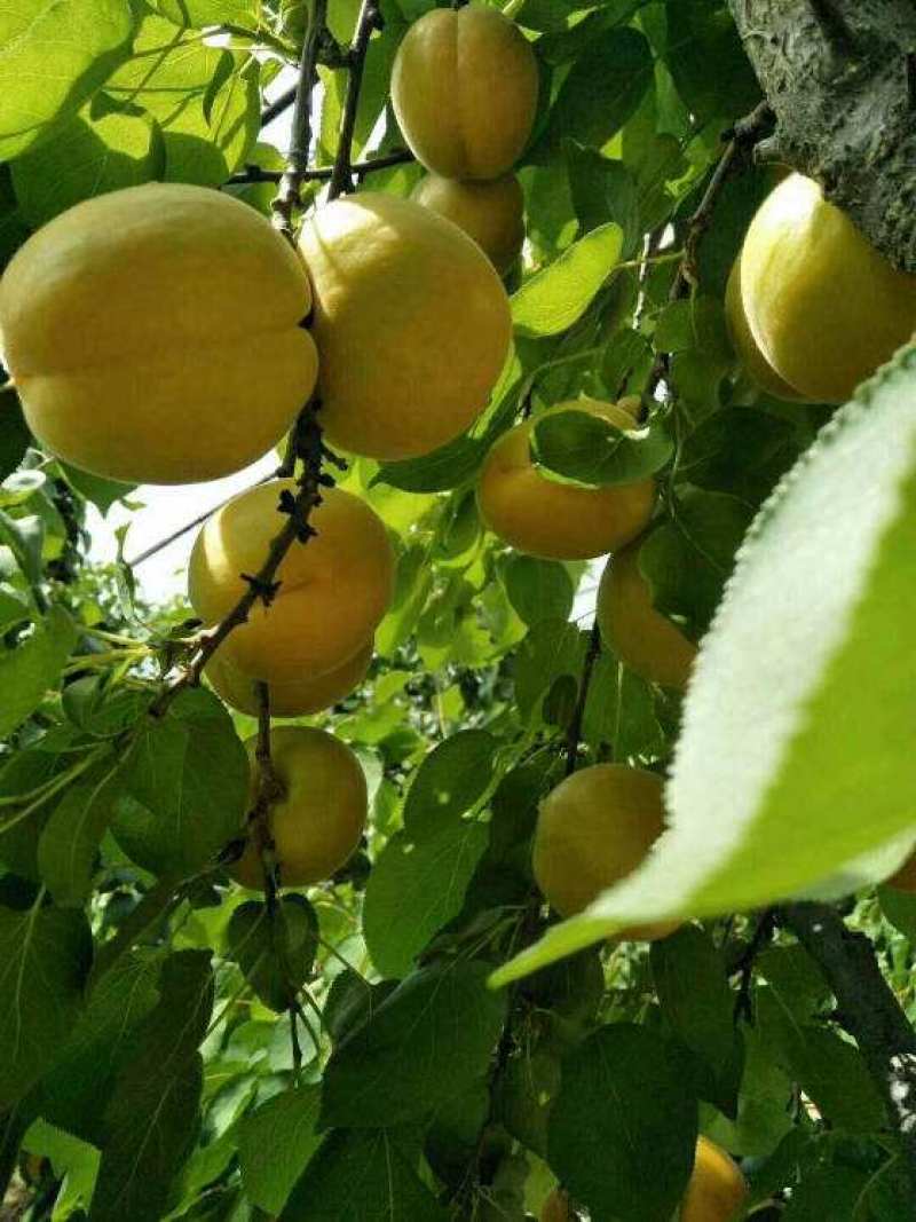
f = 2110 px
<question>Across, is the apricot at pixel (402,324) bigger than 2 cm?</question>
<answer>Yes</answer>
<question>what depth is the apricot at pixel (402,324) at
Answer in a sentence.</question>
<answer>The estimated depth of the apricot at pixel (402,324) from the camera is 42.8 cm.</answer>
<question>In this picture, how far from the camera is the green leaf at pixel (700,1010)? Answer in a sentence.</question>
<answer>From where the picture was taken, the green leaf at pixel (700,1010) is about 53.3 cm away.</answer>
